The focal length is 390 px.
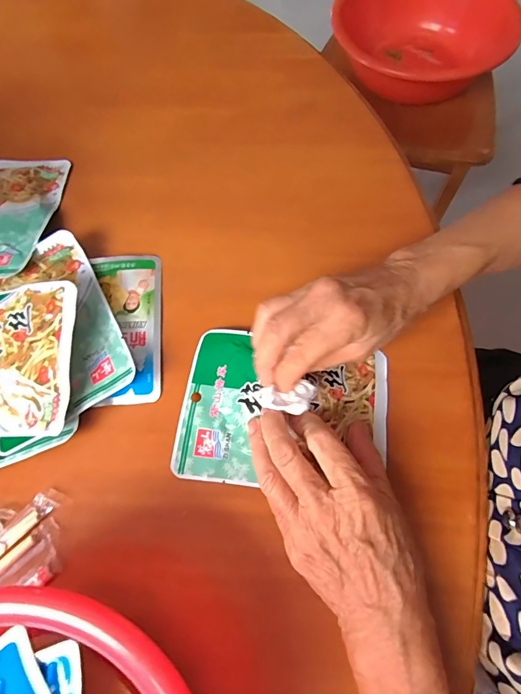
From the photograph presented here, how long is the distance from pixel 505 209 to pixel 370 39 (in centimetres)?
82.2

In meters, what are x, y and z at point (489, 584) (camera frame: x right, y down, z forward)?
(0.153, 0.156, 0.273)

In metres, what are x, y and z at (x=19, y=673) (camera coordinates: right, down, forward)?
(-0.123, 0.166, 0.234)

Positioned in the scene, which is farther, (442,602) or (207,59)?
(207,59)

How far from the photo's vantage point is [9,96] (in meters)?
0.43

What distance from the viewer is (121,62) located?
42.2 centimetres

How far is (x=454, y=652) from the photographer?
0.831ft

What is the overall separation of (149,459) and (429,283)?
0.24 metres

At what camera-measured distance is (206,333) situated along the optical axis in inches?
12.80

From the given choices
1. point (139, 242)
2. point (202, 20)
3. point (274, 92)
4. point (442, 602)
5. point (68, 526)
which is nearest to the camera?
point (442, 602)

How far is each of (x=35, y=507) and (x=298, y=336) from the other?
220 millimetres

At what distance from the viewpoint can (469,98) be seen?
2.348ft

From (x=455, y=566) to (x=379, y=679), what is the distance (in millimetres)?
83

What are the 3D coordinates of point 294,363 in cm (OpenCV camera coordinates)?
(2.3, 0.9, 25.8)

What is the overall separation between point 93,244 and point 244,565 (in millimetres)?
289

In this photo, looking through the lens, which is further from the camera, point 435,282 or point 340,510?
point 435,282

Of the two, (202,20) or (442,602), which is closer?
(442,602)

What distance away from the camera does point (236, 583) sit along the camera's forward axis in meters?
0.28

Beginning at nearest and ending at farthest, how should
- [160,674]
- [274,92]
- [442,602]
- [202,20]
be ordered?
[160,674] < [442,602] < [274,92] < [202,20]

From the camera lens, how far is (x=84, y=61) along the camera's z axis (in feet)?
1.42

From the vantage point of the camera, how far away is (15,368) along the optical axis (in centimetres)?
30.4

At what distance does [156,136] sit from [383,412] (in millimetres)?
343

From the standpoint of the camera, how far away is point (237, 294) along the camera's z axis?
0.33 m
